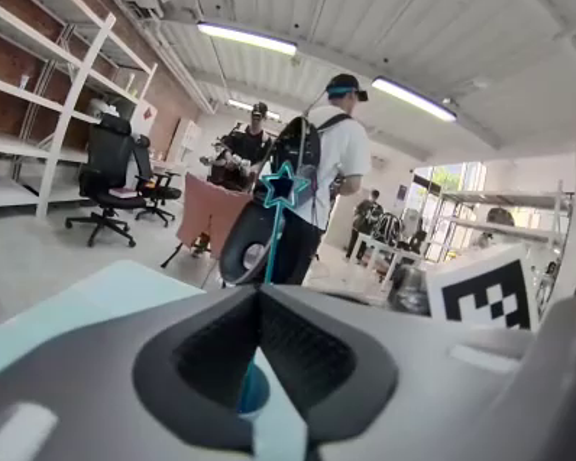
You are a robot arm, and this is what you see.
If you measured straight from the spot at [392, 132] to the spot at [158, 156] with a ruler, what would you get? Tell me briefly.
They're about 492 centimeters apart.
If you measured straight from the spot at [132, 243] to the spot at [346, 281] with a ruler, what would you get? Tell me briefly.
They're about 294 centimeters apart.
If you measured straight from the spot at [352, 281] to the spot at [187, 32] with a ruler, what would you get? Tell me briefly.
They're about 474 centimeters apart.
